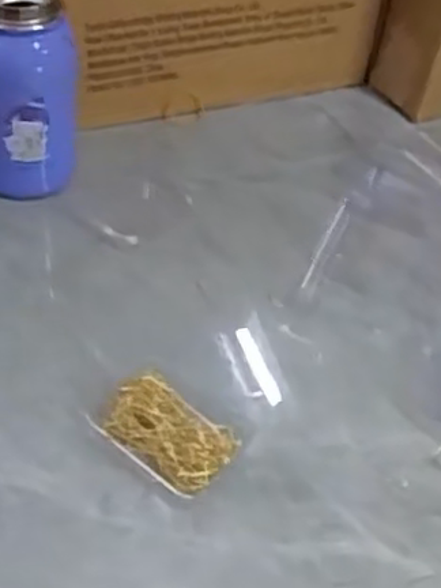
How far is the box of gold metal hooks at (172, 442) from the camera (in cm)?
44.6
